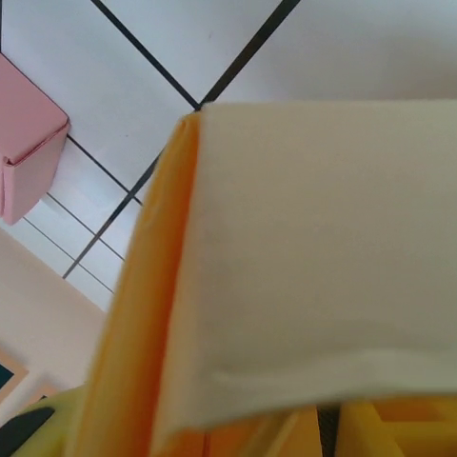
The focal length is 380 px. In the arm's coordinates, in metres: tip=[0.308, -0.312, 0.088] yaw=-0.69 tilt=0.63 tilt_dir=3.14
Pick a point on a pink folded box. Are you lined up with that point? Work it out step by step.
Pink folded box: at (1, 134)
Spot straight below the gripper: (367, 179)
Offset right in the picture ≈ -0.175 m
Offset up in the picture ≈ -0.015 m (measured parallel to the ground, though from here the point appears above the landing spot)
Picture right, in the arm's axes = (cos(yaw), sin(yaw)) = (cos(-0.69), sin(-0.69)) = (0.771, -0.637)
Picture up, in the arm's axes = (-sin(yaw), cos(yaw)) = (0.637, 0.771)
Move = offset right × picture right + offset up × picture up = -0.175 × (0.771, -0.637) + (-0.015) × (0.637, 0.771) = (-0.144, 0.100) m
Target = tip + move = (0.308, -0.312) + (-0.144, 0.100) = (0.164, -0.212) m
Distance to move = √((-0.144)² + 0.100²) = 0.175 m
Lined up (within 0.02 m)? 0.175 ≥ 0.02, so no
